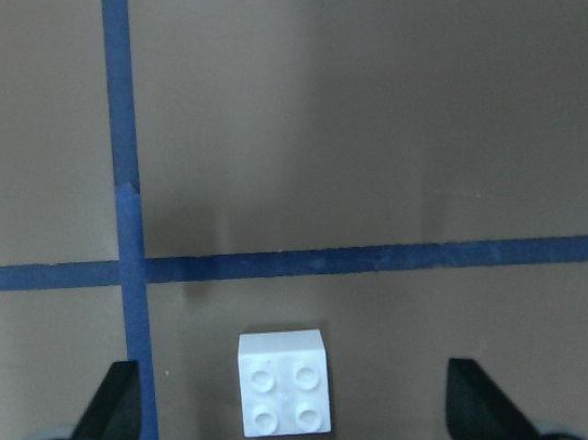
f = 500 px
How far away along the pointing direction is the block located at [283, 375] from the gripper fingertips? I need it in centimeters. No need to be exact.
2

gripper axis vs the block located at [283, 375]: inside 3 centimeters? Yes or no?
yes

